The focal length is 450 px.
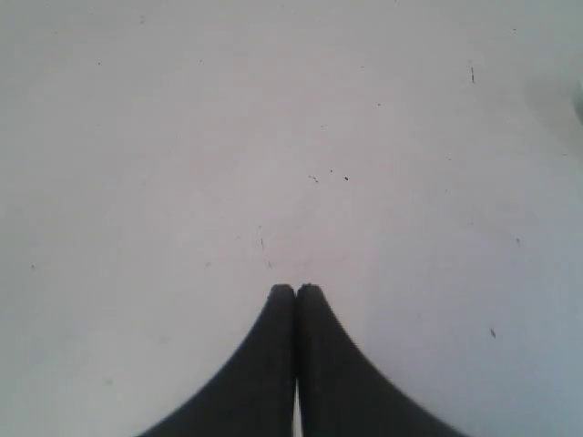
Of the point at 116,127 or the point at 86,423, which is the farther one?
the point at 116,127

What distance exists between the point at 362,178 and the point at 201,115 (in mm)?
134

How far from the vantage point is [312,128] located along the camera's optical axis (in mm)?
353

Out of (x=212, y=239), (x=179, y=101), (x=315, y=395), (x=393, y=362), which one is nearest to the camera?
(x=315, y=395)

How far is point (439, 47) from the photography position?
46.1cm

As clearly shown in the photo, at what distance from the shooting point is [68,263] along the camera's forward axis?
0.252m

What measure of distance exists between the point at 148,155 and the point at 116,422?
0.174 m

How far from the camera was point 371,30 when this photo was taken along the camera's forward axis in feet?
1.546

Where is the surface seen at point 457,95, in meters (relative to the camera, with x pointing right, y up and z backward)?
(0.150, 0.093, -0.405)

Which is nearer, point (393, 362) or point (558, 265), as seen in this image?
point (393, 362)

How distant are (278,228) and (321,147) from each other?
0.287 feet

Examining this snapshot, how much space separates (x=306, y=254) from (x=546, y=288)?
0.474ft

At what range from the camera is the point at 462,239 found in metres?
0.290

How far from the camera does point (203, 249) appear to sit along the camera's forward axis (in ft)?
0.870

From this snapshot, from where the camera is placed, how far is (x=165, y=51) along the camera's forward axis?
40.5 cm

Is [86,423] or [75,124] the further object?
[75,124]

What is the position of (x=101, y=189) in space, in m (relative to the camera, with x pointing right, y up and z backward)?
(-0.121, 0.005, -0.289)

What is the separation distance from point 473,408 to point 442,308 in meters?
0.053

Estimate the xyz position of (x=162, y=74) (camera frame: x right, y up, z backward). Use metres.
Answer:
(-0.108, 0.105, -0.381)

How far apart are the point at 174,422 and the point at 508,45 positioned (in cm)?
52.1

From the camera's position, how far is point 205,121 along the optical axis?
0.346 metres

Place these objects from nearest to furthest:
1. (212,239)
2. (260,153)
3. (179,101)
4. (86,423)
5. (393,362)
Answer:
(86,423) < (393,362) < (212,239) < (260,153) < (179,101)

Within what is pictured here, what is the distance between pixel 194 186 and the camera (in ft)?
0.980
